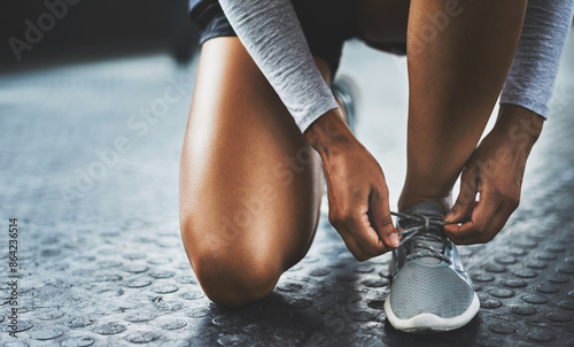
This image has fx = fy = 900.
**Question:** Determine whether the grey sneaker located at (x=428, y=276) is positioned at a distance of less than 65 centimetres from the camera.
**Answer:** no

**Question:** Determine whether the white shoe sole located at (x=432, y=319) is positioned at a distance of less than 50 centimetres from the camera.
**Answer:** no

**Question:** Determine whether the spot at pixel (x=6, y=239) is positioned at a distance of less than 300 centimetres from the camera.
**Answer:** yes

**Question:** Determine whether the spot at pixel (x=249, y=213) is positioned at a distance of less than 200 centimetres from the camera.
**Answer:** yes

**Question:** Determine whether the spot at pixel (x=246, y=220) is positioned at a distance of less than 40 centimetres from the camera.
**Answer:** no

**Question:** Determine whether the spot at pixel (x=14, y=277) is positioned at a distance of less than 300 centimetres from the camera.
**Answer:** yes

